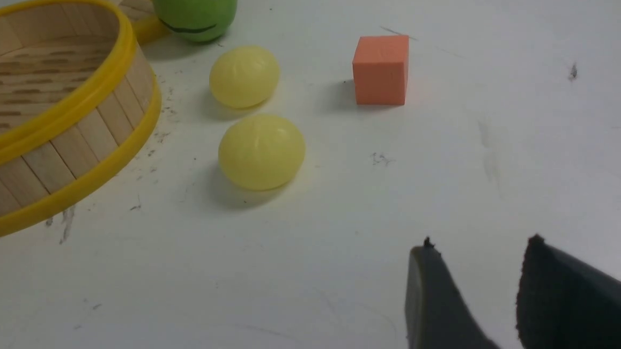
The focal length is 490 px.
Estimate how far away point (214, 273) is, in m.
0.268
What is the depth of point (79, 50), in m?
0.424
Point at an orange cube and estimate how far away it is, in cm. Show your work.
Pixel: (381, 56)
Edges: (380, 36), (380, 104)
Apparent size = 104 − 36 = 68 px
Physical size ≈ 4.6 cm
Depth = focal length × physical size / apparent size = 490 × 4.6 / 68 = 33.1 cm
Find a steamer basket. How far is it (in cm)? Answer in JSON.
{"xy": [47, 96], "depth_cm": 38.3}
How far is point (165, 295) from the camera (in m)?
0.264
